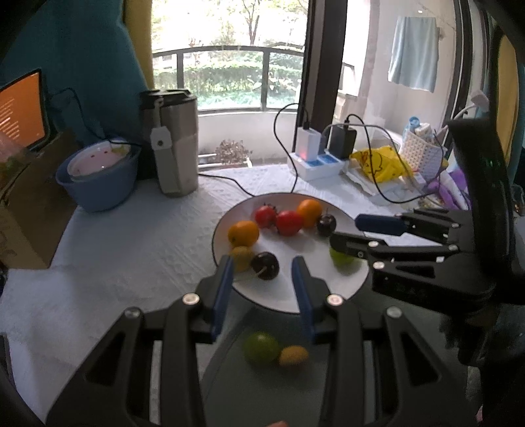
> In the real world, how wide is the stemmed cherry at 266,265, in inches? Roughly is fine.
1 in
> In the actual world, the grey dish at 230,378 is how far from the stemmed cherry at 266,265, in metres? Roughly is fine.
0.11 m
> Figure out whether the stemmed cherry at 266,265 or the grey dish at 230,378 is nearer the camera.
the grey dish
